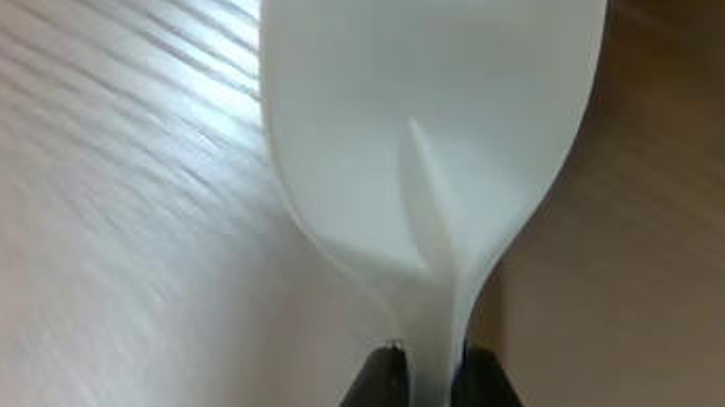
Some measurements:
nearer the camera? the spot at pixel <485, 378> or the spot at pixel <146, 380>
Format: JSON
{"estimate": "spot at pixel <485, 378>"}
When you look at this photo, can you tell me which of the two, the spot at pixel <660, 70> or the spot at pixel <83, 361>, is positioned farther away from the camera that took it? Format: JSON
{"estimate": "spot at pixel <83, 361>"}
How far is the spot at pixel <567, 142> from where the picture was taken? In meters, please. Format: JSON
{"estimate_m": 0.091}
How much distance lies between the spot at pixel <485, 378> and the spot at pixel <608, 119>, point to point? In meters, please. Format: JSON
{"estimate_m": 0.040}
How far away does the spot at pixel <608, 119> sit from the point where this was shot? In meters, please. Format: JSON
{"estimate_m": 0.093}
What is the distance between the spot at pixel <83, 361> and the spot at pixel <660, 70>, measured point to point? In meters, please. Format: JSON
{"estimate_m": 0.113}
